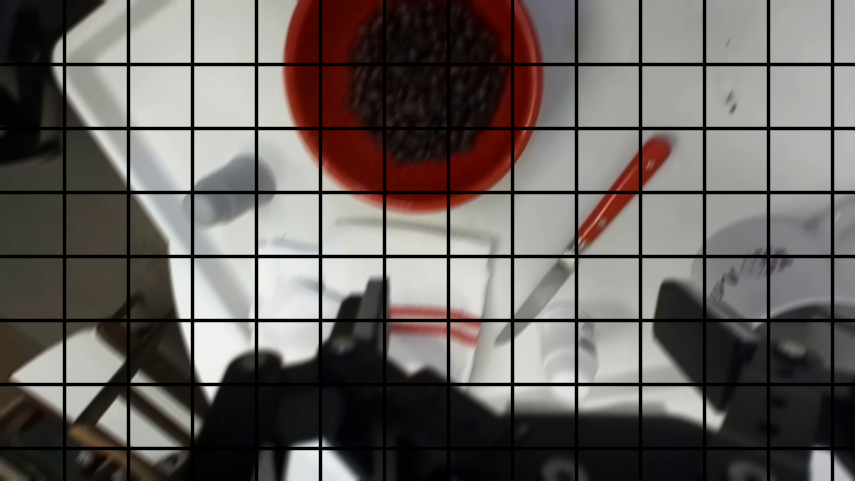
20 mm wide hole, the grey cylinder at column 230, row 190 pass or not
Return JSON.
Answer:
{"result": false}
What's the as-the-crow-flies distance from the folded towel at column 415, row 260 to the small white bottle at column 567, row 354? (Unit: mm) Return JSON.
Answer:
{"result_mm": 139}
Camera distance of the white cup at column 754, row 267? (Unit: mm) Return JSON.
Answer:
{"result_mm": 296}
